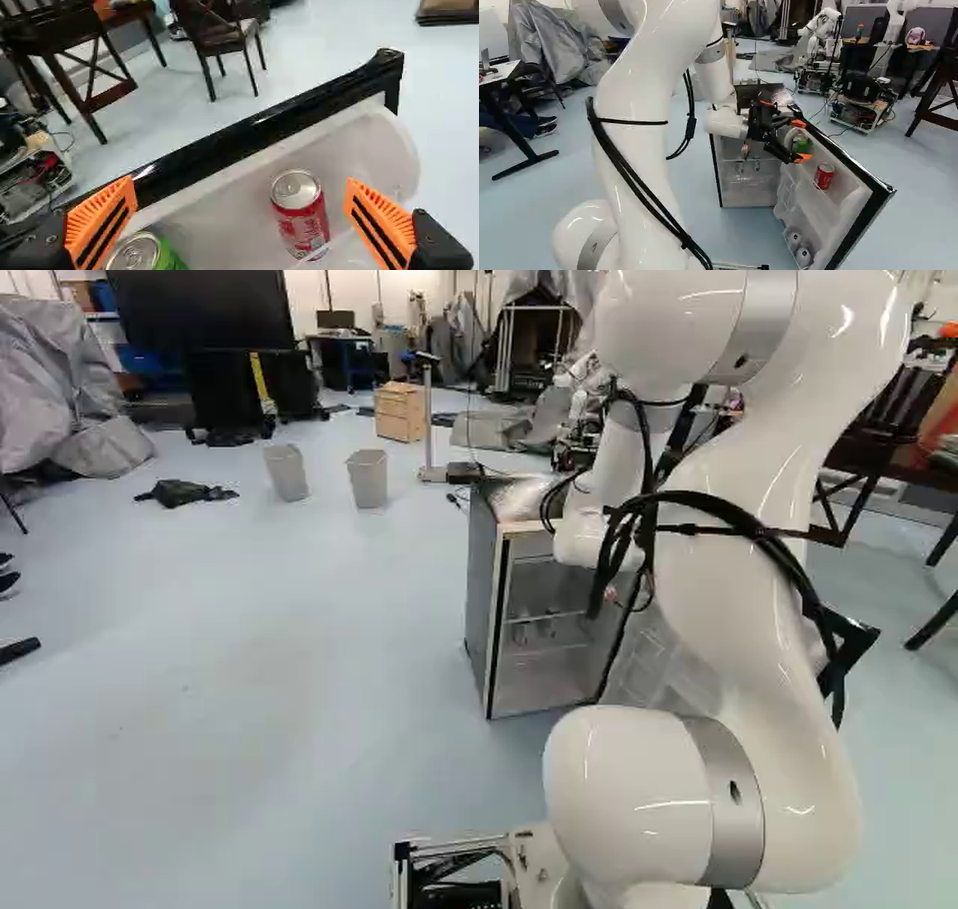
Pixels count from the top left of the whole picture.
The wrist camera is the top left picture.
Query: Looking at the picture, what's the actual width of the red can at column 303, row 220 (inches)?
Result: 2 in
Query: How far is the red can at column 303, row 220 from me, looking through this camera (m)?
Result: 0.27 m
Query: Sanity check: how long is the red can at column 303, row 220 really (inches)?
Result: 4 in
